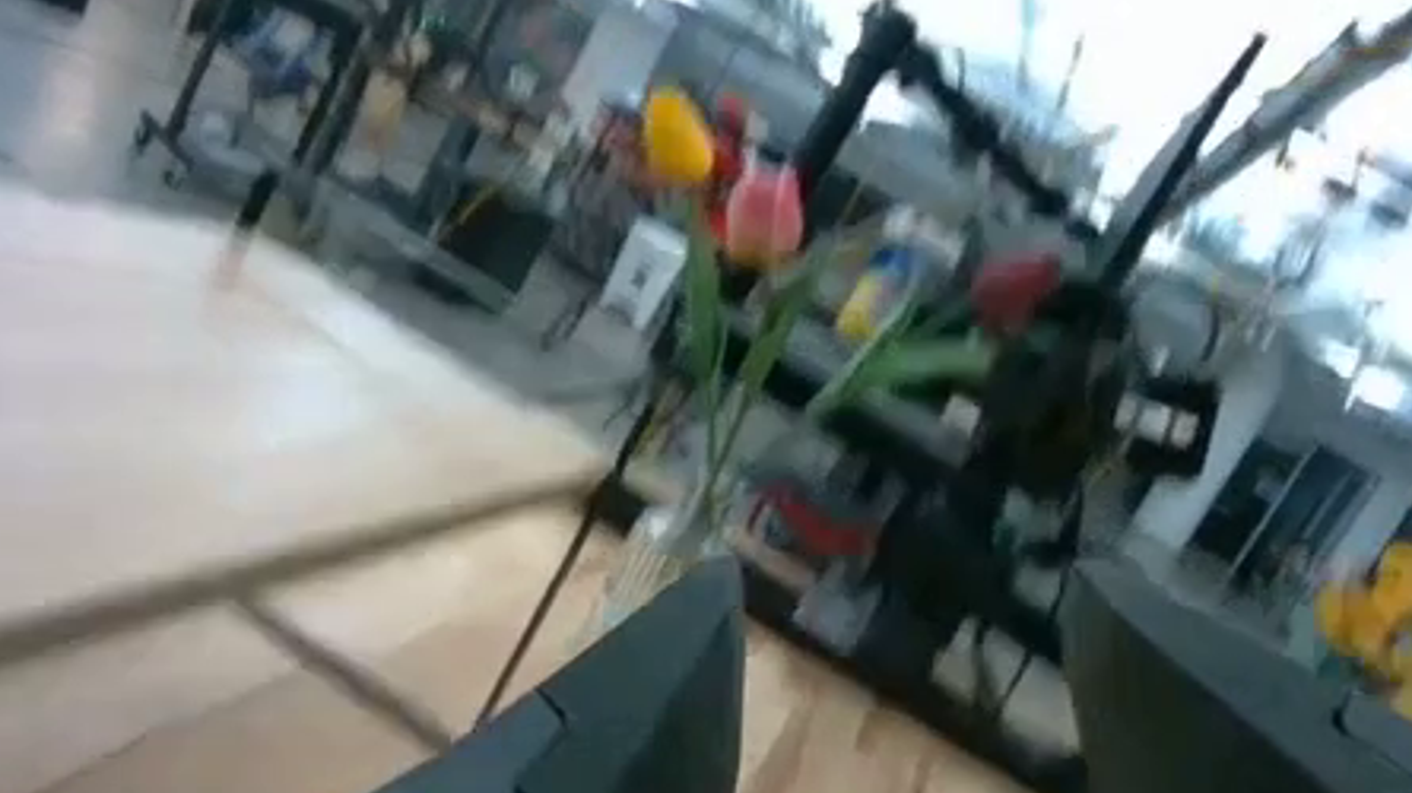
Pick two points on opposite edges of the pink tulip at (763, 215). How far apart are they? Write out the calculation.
True size ≈ 5.9 cm
Opposite edges: (763, 166), (763, 268)
Size in pixels = 268 − 166 = 102 px
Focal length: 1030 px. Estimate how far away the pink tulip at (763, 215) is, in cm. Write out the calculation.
Depth = focal length × true size / size in pixels = 1030 × 5.9 / 102 = 59.6 cm
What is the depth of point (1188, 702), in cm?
7.7
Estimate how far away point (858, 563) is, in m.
0.821
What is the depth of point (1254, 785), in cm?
6.8
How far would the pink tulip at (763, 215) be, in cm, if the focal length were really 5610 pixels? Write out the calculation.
Depth = focal length × true size / size in pixels = 5610 × 5.9 / 102 = 324.5 cm
